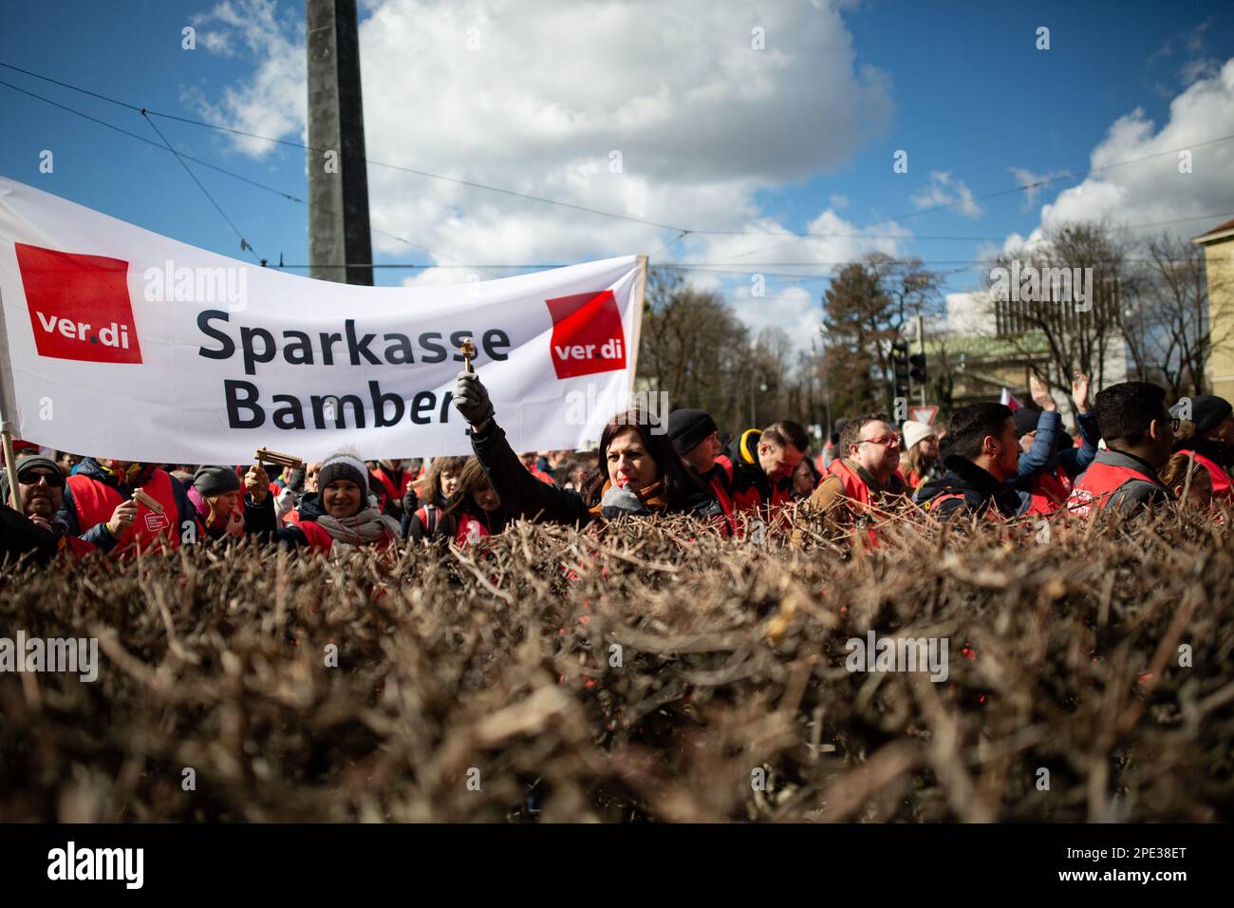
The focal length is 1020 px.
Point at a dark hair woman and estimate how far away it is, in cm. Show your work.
Position in the image: (607, 488)
Edge pixels: (472, 444), (719, 503)
Size in the image = sqrt((719 - 472)**2 + (503 - 444)**2) = 254 px
True size ~ 73.8 cm
Depth = focal length * true size / size in the image = 1020 * 73.8 / 254 = 296.4 cm
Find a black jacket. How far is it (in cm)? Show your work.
Position in the image: (541, 492)
Edge pixels: (484, 469), (720, 514)
Size in the image = sqrt((720 - 484)**2 + (514 - 469)**2) = 240 px
True size ~ 69.0 cm
Depth = focal length * true size / size in the image = 1020 * 69.0 / 240 = 293.2 cm
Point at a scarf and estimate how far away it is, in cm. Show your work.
Position in the image: (643, 496)
Edge pixels: (588, 508), (663, 496)
Size in the image = sqrt((663 - 588)**2 + (508 - 496)**2) = 76 px
True size ~ 21.9 cm
Depth = focal length * true size / size in the image = 1020 * 21.9 / 76 = 293.9 cm
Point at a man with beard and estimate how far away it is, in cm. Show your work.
Position in the image: (860, 475)
Edge pixels: (837, 526), (887, 415)
Size in the image = sqrt((887 - 837)**2 + (526 - 415)**2) = 122 px
True size ~ 40.7 cm
Depth = focal length * true size / size in the image = 1020 * 40.7 / 122 = 340.3 cm
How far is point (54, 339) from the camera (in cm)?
328.3
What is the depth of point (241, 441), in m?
3.62
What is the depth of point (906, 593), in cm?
164.1
